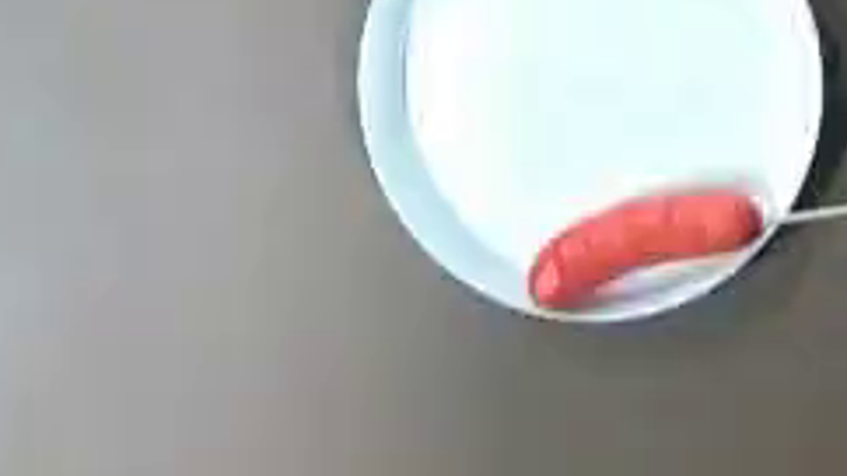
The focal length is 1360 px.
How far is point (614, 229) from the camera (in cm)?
54.3
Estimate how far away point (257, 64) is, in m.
0.557
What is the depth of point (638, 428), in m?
0.597
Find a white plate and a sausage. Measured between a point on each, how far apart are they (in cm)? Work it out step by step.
White plate: at (589, 40), depth ≈ 54.4 cm
Sausage: at (649, 232), depth ≈ 54.1 cm
Offset in the image plane ≈ 8.1 cm
Depth offset = 54.4 - 54.1 = 0.3 cm
Total distance = sqrt(offset in the image plane^2 + depth offset^2) = sqrt(8.1^2 + 0.3^2) = 8.1 cm
